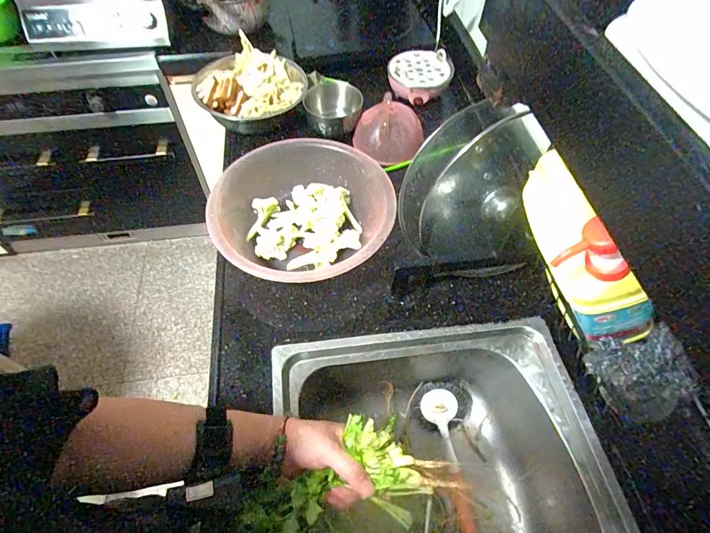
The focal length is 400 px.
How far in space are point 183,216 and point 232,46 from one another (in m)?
0.724

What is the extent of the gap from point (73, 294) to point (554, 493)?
1717mm

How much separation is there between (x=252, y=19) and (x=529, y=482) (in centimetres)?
125.0

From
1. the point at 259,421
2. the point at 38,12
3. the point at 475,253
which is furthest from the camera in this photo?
the point at 38,12

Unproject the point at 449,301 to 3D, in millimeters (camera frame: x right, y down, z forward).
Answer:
(151, 57, 656)

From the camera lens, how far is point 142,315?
150.9 cm

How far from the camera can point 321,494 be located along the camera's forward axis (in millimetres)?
409

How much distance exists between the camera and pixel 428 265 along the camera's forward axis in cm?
63.3

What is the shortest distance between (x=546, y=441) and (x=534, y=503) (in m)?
0.100

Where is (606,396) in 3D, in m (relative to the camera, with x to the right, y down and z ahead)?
(0.266, 0.139, 0.438)

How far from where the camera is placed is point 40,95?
1101 mm

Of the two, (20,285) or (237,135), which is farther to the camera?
(20,285)

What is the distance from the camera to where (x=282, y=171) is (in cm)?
75.1

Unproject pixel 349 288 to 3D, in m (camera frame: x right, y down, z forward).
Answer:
(-0.010, 0.036, 0.658)

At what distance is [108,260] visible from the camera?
65.13 inches

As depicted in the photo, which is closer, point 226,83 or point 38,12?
point 226,83

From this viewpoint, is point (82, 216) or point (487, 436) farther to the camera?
point (82, 216)

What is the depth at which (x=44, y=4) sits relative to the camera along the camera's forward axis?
964 mm

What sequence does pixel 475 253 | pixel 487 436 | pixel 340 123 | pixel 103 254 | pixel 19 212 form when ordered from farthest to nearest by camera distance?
pixel 103 254, pixel 19 212, pixel 340 123, pixel 487 436, pixel 475 253

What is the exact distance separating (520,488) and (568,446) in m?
0.198

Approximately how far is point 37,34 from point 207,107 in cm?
63.1

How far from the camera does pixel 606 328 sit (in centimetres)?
42.1

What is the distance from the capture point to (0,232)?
1489 mm
